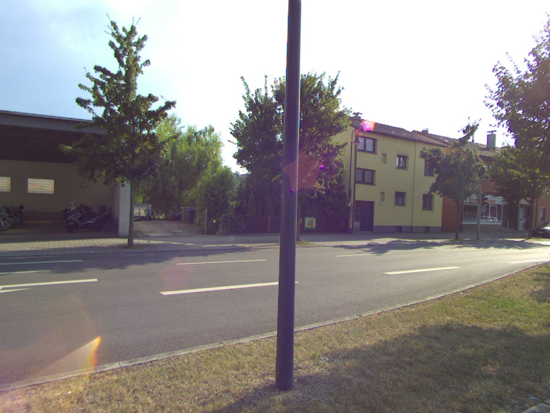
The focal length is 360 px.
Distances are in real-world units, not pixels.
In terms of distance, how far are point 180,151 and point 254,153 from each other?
40.2ft

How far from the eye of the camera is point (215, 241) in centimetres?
1608

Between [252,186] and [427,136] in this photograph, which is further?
[427,136]

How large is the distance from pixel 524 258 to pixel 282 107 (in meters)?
13.8

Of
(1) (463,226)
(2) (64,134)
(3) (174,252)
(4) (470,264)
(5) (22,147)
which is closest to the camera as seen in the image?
(4) (470,264)

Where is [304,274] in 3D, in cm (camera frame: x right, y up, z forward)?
(69, -154, 852)

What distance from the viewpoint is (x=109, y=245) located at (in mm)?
13237

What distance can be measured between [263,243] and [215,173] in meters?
10.6

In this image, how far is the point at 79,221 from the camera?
1815 cm

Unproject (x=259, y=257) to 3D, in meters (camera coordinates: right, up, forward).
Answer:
(-0.53, -1.58, 11.62)

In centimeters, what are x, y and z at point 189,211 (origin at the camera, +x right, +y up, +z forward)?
(-582, -33, 2427)

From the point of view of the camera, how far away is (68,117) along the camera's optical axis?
634 inches

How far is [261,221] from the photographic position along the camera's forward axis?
22.0 meters

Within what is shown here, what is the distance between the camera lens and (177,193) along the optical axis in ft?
89.3

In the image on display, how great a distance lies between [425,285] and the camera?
25.1 ft

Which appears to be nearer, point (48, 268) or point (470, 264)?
point (48, 268)

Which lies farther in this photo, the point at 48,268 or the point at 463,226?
the point at 463,226

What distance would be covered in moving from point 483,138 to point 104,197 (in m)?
40.3

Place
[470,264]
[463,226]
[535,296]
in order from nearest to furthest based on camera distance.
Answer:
[535,296] < [470,264] < [463,226]

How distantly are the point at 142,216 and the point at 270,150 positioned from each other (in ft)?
46.5

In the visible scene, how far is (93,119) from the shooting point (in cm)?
1359

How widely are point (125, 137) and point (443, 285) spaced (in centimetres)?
1168

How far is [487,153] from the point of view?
1251 inches
